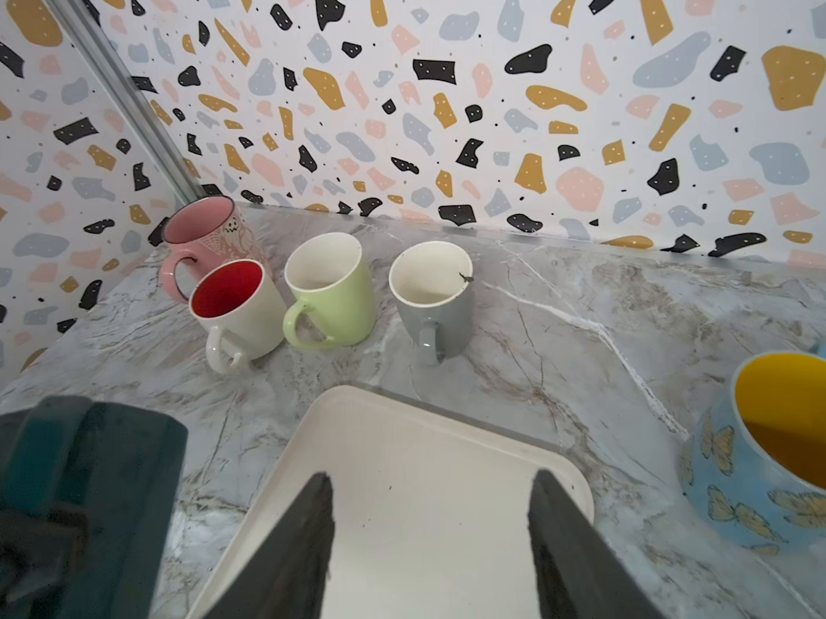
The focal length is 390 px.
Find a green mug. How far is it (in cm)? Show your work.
Location: (329, 294)
Endpoints: (291, 291), (374, 291)
Size in the image = 374 - 291 = 83 px
True size: about 8.6 cm
Distance from the camera = focal length * true size / size in the image = 390 * 8.6 / 83 = 40.4 cm
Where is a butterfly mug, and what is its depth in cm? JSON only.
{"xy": [798, 454], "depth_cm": 27.7}
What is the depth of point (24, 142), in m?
0.54
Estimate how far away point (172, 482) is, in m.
0.18
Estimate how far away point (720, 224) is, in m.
0.46
